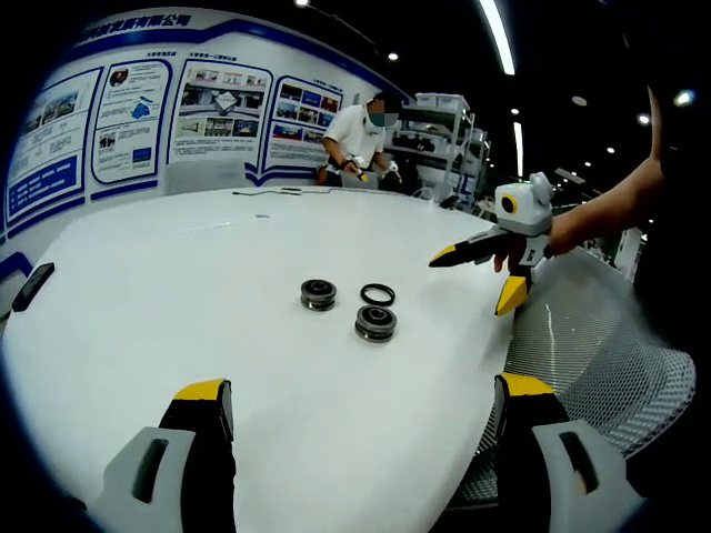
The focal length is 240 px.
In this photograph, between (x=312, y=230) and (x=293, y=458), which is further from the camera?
(x=312, y=230)

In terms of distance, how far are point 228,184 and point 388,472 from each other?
48.76 inches

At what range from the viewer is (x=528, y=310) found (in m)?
0.32

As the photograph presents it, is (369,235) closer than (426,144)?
Yes

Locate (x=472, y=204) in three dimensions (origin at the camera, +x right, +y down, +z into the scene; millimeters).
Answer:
(1882, -1126, 3499)

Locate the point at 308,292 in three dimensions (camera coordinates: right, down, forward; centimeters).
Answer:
(-5.8, 2.3, 25.5)

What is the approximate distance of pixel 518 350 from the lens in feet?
0.78

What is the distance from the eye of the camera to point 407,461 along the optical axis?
0.382ft

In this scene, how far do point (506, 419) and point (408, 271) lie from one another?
344 mm

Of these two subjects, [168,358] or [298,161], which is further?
[298,161]

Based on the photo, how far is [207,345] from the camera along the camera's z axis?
0.17 meters

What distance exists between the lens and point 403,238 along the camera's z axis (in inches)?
23.53

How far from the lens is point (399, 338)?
238mm

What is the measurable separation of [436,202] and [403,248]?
107.3cm

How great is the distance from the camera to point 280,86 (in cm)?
173.6

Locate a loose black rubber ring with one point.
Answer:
(378, 293)

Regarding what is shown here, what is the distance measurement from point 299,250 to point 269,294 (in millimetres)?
154

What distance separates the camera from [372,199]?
47.55 inches
